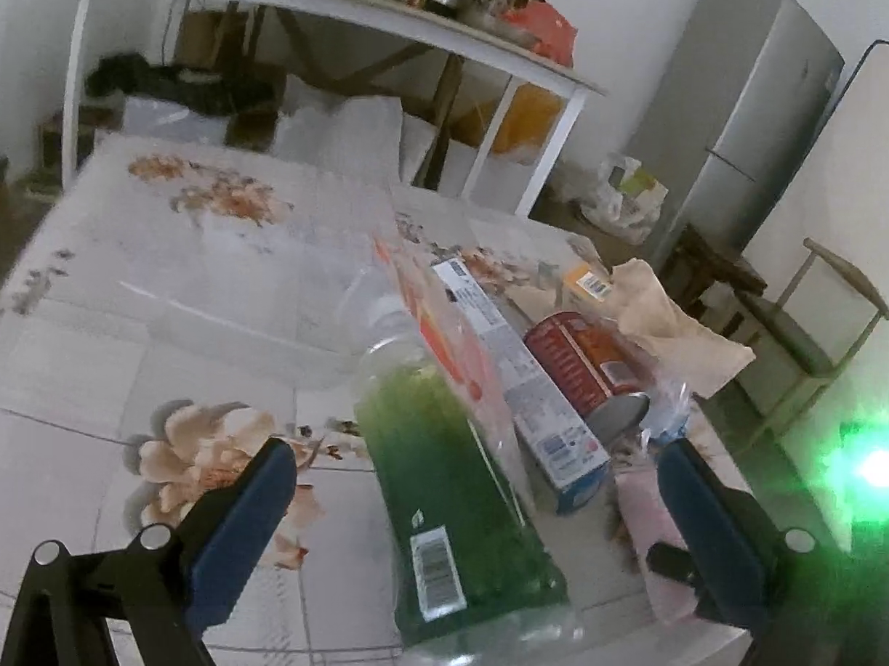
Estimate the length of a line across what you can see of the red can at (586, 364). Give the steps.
Physical span ≈ 10.1 cm
Endpoints: (550, 316), (634, 425)
Span in pixels = √((634 − 550)² + (425 − 316)²) = 138 px
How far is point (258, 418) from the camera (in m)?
0.22
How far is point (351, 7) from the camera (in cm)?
63.2
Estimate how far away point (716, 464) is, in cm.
34.8
